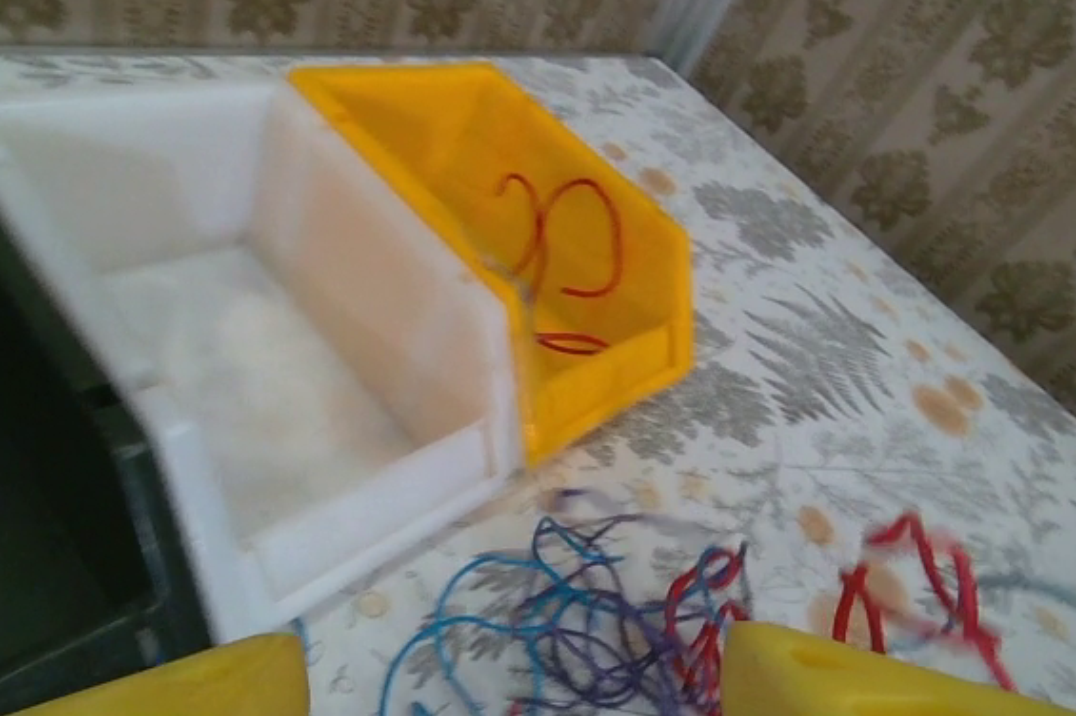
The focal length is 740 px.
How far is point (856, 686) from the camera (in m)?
0.07
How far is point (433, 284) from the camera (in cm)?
26.0
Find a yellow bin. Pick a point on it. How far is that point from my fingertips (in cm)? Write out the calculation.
Where the fingertips would meet: pixel (512, 664), depth ~ 9.4 cm
Yellow bin: pixel (644, 259), depth ~ 34.0 cm
Ahead = object depth - fingertip depth = 34.0 - 9.4 = 24.6 cm
Right of the fingertips ~ 6.5 cm
Down from the fingertips ~ -9.5 cm
Straight-line distance = sqrt(ahead**2 + right**2 + down**2) = sqrt(24.6**2 + 6.5**2 + (-9.5)**2) = 27.2 cm
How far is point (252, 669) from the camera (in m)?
0.08
